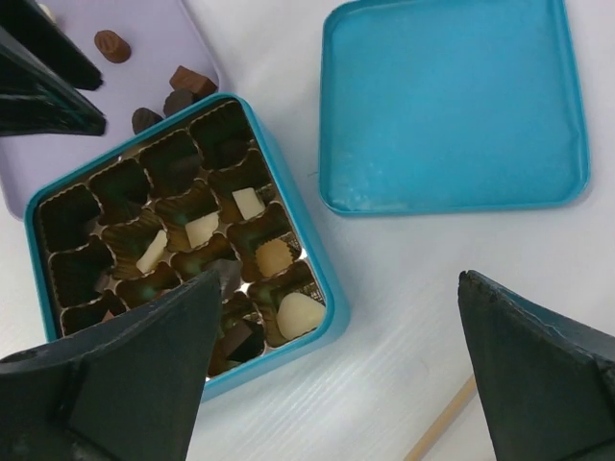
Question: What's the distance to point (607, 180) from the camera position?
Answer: 26.2 cm.

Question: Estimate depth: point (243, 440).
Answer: 28.7 cm.

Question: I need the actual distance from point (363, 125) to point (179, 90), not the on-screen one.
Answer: 15.8 cm.

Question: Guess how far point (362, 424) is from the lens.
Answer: 26.8 cm.

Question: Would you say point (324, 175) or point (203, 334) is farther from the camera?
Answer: Point (324, 175).

